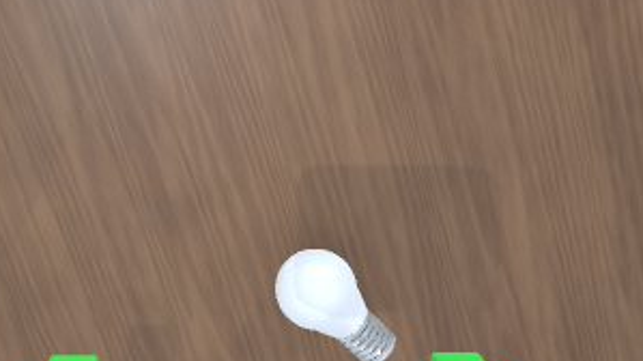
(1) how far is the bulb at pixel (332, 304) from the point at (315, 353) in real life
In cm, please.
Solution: 3.8
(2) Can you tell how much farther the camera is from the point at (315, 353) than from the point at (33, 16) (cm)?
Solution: 3.7
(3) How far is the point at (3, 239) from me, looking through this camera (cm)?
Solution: 18.6
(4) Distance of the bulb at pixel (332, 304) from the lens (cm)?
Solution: 18.2
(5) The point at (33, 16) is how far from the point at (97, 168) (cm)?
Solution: 5.1
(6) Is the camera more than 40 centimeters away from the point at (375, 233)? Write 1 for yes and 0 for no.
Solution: 0
